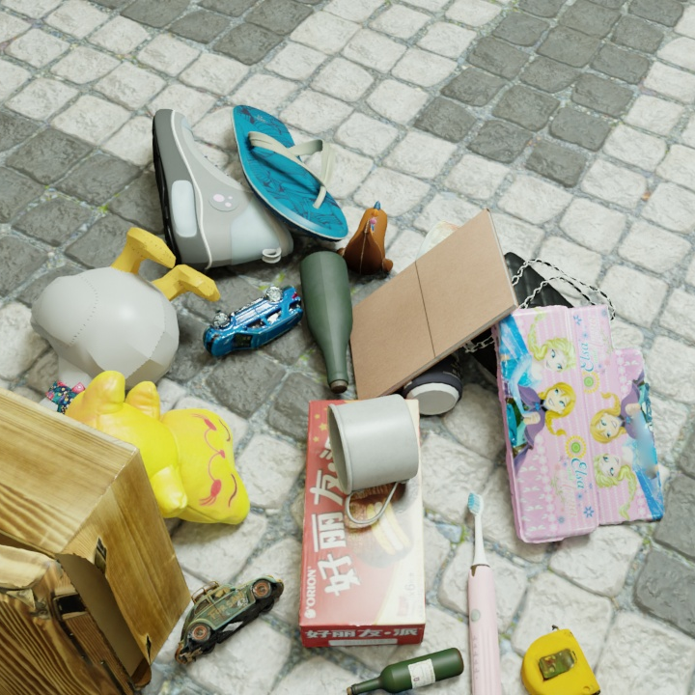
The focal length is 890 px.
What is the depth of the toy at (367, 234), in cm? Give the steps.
Edges: (377, 202), (377, 274)
Real size across the line of sight: about 8.5 cm
Apparent size = 274 - 202 = 72 px
Depth = focal length * real size / apparent size = 890 * 8.5 / 72 = 105.1 cm
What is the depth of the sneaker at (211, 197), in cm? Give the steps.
Edges: (155, 113), (288, 255)
Real size across the line of sight: about 24.0 cm
Apparent size = sqrt((288 - 155)^2 + (255 - 113)^2) = 195 px
Depth = focal length * real size / apparent size = 890 * 24.0 / 195 = 109.5 cm
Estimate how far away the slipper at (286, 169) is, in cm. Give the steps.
Edges: (235, 107), (344, 238)
Real size across the line of sight: about 21.0 cm
Apparent size = sqrt((344 - 235)^2 + (238 - 107)^2) = 170 px
Depth = focal length * real size / apparent size = 890 * 21.0 / 170 = 109.9 cm
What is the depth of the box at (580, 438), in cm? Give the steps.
Edges: (556, 305), (584, 534)
Real size across the line of sight: about 23.2 cm
Apparent size = sqrt((584 - 556)^2 + (534 - 305)^2) = 231 px
Depth = focal length * real size / apparent size = 890 * 23.2 / 231 = 89.4 cm
